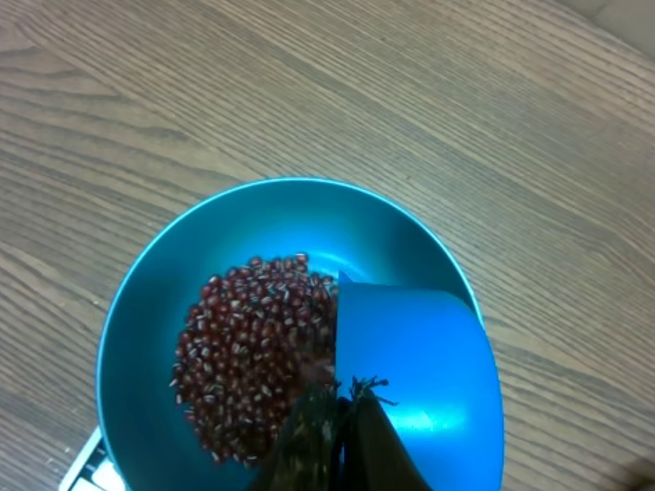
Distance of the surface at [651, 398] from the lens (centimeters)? The surface at [651, 398] lies at roughly 30.6 cm from the camera.
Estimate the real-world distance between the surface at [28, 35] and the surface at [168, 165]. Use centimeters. The real-world distance between the surface at [28, 35] and the surface at [168, 165] is approximately 13.1 cm.
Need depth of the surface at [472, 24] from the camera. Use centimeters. The photo places the surface at [472, 24] at a depth of 34.1 cm.
